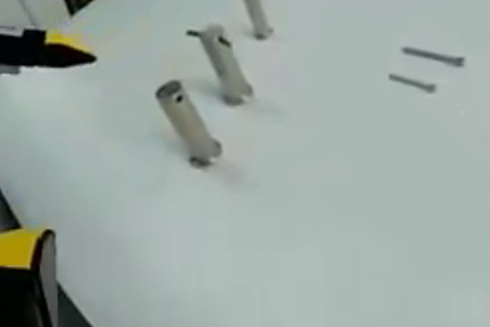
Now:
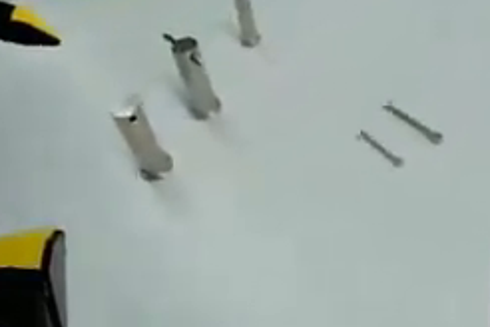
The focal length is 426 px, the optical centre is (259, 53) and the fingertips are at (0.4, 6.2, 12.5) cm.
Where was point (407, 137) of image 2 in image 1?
[432, 68]
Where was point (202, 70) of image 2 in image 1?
[231, 52]
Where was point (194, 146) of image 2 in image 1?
[235, 129]
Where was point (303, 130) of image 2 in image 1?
[336, 87]
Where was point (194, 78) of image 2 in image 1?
[225, 61]
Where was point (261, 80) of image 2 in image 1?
[283, 60]
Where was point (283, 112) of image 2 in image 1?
[313, 79]
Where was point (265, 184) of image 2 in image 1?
[315, 139]
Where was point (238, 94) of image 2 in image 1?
[265, 76]
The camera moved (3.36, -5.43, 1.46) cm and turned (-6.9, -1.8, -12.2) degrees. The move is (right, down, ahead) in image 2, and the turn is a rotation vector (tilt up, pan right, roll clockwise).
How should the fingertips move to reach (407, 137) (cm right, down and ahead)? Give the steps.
Same point in image 1: (432, 68)
Lens distortion: large, but it has little effect on this depth
With the camera's turn undone = (432, 68) rotated by (6.9, 1.8, 12.2) degrees = (446, 55)
Shift in y = 55 - 137 = -82 px
Pixels from centre = 55 - 53 = 2 px
Depth = (focal length * move down - pixels from centre * move ahead) / shift = (426 * (-5.43) - 2 * 1.46) / (-82) = (-2313.18 - 2.92) / (-82) = -2316.1 / (-82) = 28.2 cm
Right of the camera ≈ 10.4 cm
Down from the camera ≈ 5.9 cm
Offset = (right, down, depth) - fingertips = (10.4, 5.9, 28.2) - (0.4, 6.2, 12.5) = (10.0, -0.3, 15.7) cm
Between the fingers? no
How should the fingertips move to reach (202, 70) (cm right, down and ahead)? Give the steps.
Same point in image 1: (231, 52)
Lens distortion: small
With the camera's turn undone = (231, 52) rotated by (6.9, 1.8, 12.2) degrees = (250, -4)
Shift in y = -4 - 70 = -74 px
Pixels from centre = -4 - 53 = -57 px
Depth = (focal length * move down - pixels from centre * move ahead) / shift = (426 * (-5.43) - (-57) * 1.46) / (-74) = (-2313.18 - (-83.22)) / (-74) = -2229.96 / (-74) = 30.1 cm
Right of the camera = (x - centre x) * depth / focal length = (202 - 259) * 30.1 / 426 = -4.0 cm
Down from the camera = (y - centre y) * depth / focal length = (70 - 53) * 30.1 / 426 = 1.2 cm
Offset = (right, down, depth) - fingertips = (-4.0, 1.2, 30.1) - (0.4, 6.2, 12.5) = (-4.4, -5.0, 17.6) cm
Between the fingers? no
